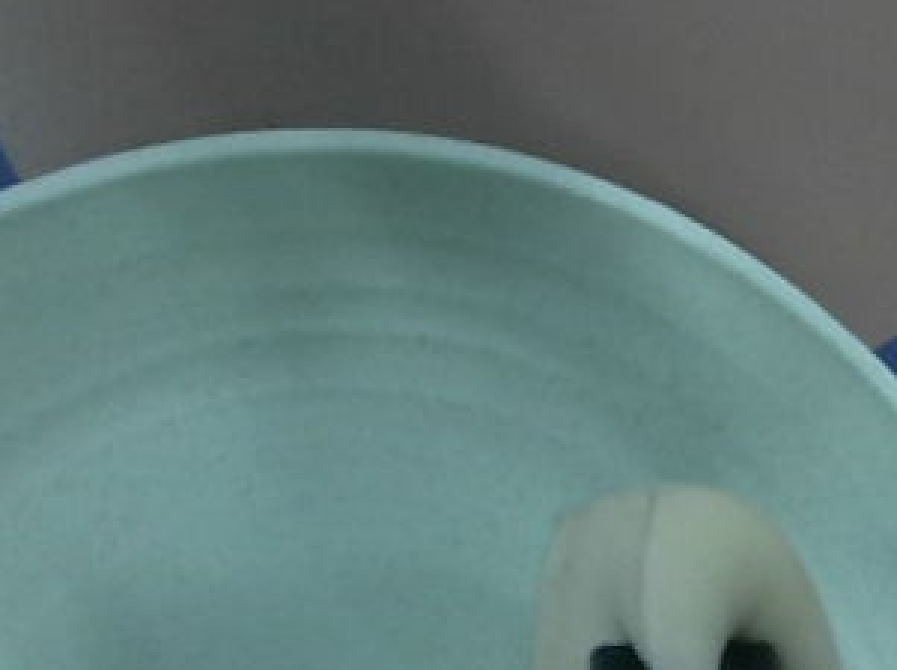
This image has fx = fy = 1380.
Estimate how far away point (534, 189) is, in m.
0.191
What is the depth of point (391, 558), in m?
0.194
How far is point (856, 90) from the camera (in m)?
0.235
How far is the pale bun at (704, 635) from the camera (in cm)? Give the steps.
True span: about 3.7 cm
Edge pixels: (536, 638), (834, 634)
Span in the image = sqrt((834 - 536)^2 + (638 - 634)^2) = 298 px
Depth = focal length * true span / span in the image = 1380 * 3.7 / 298 = 17.1 cm
